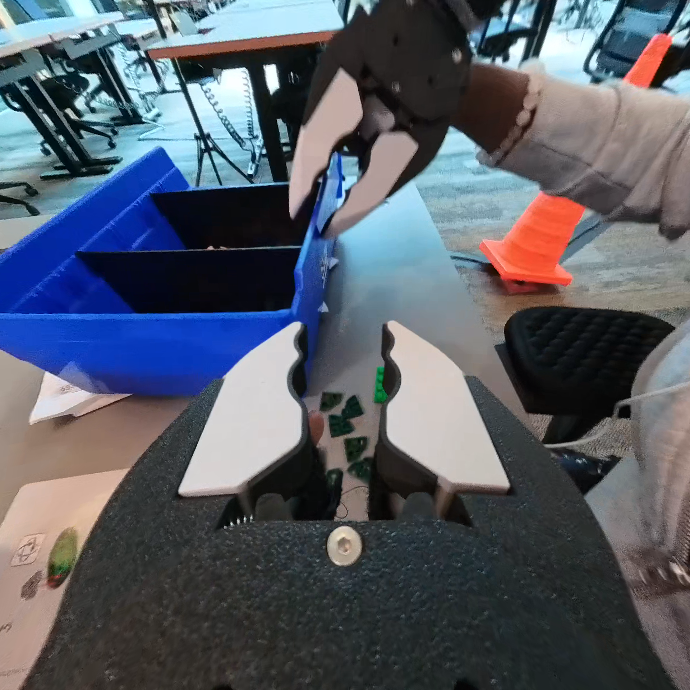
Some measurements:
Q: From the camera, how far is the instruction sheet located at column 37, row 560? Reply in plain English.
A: The camera is separated from the instruction sheet located at column 37, row 560 by 18.1 cm.
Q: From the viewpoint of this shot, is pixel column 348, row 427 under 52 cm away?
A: yes
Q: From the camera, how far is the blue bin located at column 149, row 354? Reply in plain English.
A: The blue bin located at column 149, row 354 is at a depth of 18.7 cm.
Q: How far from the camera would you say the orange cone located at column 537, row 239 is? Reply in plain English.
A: The distance from the camera to the orange cone located at column 537, row 239 is 113.2 cm.
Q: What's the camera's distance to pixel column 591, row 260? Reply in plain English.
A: Pixel column 591, row 260 is at a depth of 132.7 cm.
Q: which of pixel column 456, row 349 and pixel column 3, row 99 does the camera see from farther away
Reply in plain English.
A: Out of pixel column 456, row 349 and pixel column 3, row 99, the one further from the camera is pixel column 3, row 99.
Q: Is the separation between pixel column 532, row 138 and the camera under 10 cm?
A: no
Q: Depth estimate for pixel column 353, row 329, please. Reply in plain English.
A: Judging by eye, pixel column 353, row 329 is 27.8 cm from the camera.
